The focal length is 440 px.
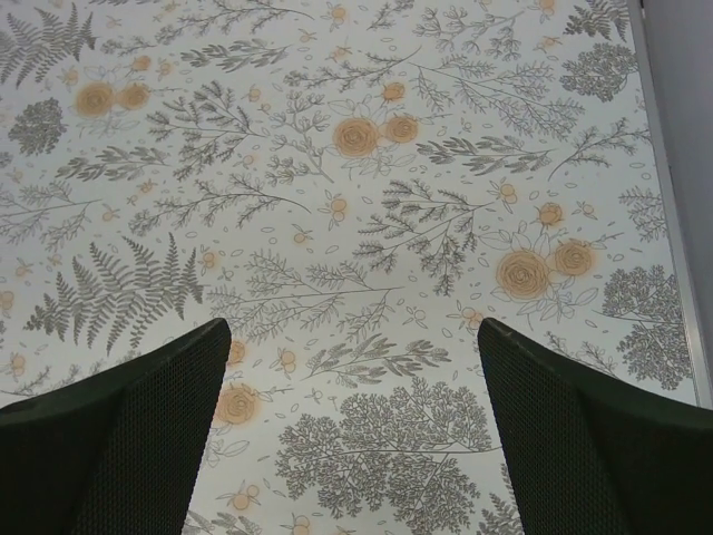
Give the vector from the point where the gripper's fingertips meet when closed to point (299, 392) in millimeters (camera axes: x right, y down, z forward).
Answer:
(-42, 71, 179)

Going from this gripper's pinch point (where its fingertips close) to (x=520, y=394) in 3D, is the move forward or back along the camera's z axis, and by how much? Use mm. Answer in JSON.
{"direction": "back", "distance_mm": 37}

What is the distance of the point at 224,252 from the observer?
0.364m

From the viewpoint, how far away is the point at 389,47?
40.3 centimetres

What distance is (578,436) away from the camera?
0.083 meters

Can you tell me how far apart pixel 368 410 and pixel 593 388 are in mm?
249

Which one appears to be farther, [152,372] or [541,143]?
[541,143]

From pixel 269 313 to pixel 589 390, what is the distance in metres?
0.286

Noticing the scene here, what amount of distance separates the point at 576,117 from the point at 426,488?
319 mm

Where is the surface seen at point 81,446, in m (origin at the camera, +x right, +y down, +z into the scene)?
(-0.045, 0.028, 0.071)

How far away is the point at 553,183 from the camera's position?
13.88 inches

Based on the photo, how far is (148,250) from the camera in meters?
0.372

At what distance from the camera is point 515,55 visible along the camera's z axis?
1.273ft

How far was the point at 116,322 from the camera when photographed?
1.171 feet

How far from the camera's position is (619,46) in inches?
14.97

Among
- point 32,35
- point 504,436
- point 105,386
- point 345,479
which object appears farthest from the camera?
point 32,35

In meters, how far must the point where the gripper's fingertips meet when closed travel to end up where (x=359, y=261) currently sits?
0.204

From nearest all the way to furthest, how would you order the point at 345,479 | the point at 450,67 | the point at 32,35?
the point at 345,479
the point at 450,67
the point at 32,35

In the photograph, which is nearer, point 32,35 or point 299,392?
point 299,392

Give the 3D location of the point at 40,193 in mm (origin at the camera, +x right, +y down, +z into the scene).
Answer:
(-291, -73, 398)

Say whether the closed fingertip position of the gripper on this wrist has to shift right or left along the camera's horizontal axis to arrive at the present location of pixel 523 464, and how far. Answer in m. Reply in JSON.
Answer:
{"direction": "right", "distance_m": 0.044}

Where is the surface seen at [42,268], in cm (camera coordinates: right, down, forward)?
(-27.4, -0.4, 37.7)

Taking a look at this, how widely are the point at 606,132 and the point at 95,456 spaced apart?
0.409 metres

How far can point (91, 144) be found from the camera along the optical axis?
407 mm

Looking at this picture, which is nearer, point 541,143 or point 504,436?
point 504,436

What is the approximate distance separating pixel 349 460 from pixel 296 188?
220 millimetres

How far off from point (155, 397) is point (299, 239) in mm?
271
